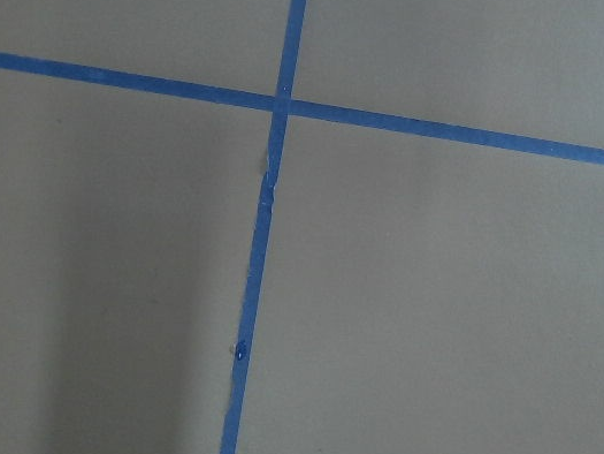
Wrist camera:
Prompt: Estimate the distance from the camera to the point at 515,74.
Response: 35.3 cm

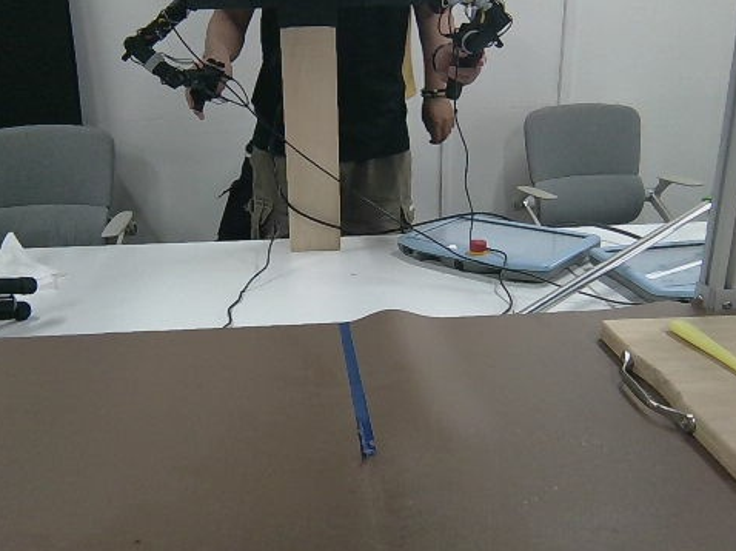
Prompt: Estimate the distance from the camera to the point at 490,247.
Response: 121.7 cm

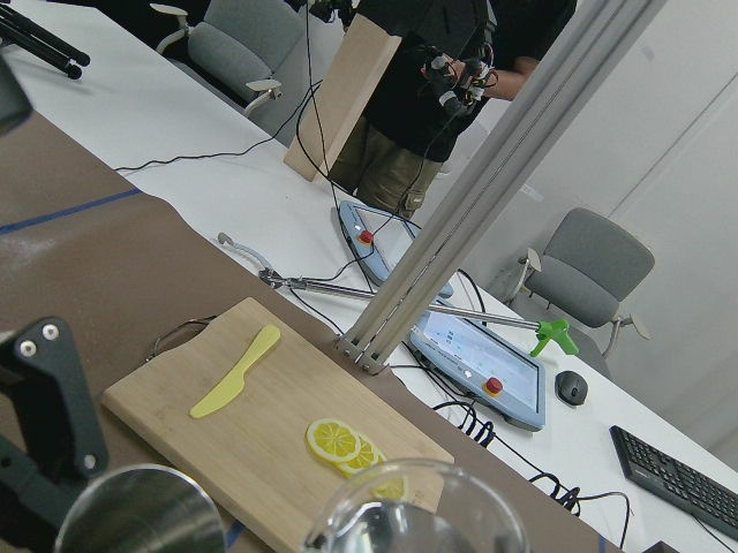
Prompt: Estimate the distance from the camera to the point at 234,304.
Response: 68.6 cm

